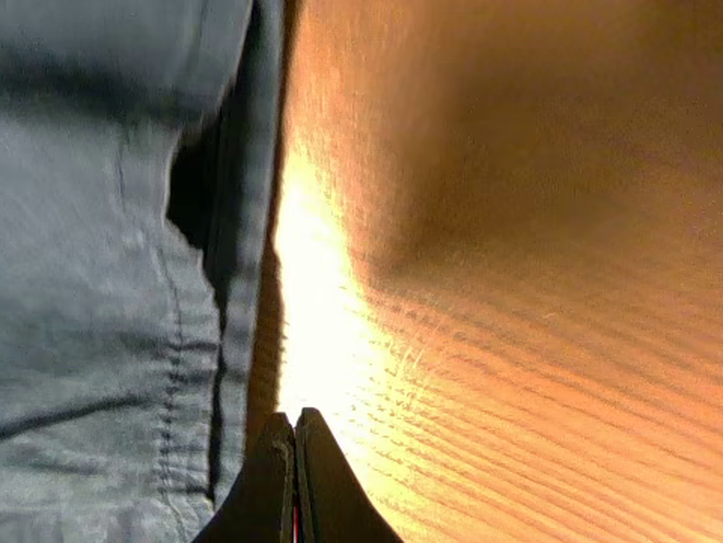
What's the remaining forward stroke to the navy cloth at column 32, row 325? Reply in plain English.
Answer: 5.4 centimeters forward.
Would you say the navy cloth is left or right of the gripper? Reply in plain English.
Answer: It's left for the navy cloth.
